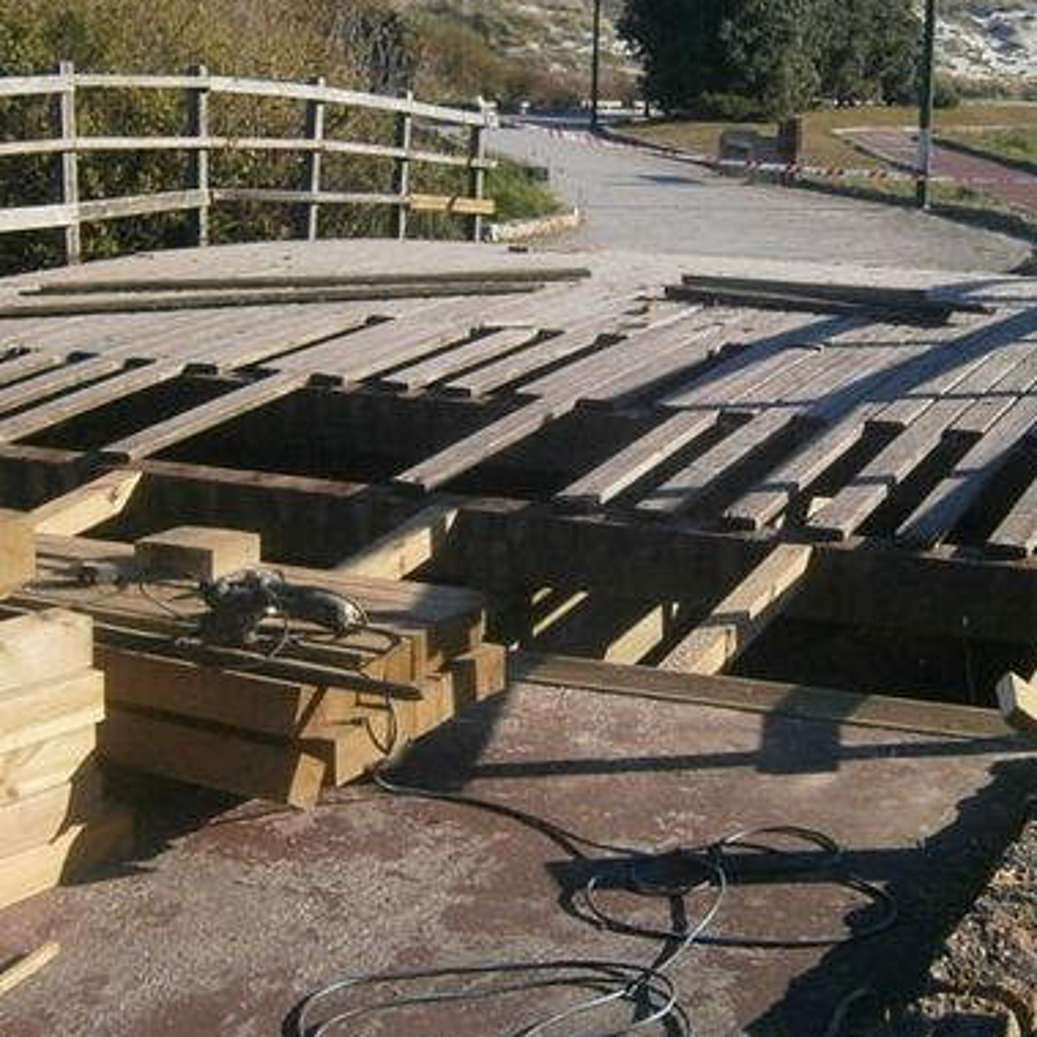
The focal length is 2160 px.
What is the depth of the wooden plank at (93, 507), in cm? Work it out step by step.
Opposite edges: (34, 527), (142, 474)
Actual span ≈ 37.1 cm
Span in the image = √((142 − 34)² + (527 − 474)²) = 120 px
Distance from the camera = focal length × actual span / span in the image = 2160 × 37.1 / 120 = 667.8 cm
